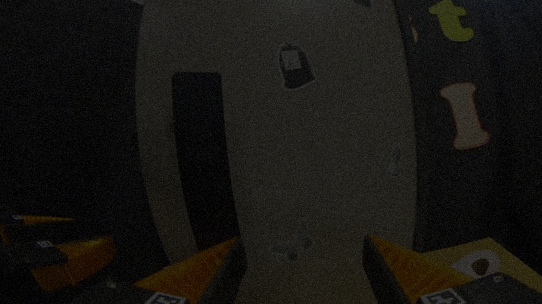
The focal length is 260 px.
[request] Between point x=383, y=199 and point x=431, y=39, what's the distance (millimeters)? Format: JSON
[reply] {"result_mm": 1004}
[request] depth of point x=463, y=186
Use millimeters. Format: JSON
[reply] {"result_mm": 757}
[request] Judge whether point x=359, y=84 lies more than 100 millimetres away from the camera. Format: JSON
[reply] {"result": true}
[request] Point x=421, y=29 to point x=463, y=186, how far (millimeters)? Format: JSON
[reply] {"result_mm": 813}
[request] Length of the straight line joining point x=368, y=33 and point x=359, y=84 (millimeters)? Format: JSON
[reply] {"result_mm": 90}
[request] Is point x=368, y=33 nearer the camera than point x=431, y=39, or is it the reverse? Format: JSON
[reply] {"result": "point x=368, y=33"}
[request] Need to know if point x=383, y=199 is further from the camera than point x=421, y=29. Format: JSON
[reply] {"result": false}
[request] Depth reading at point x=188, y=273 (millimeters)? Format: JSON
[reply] {"result_mm": 107}
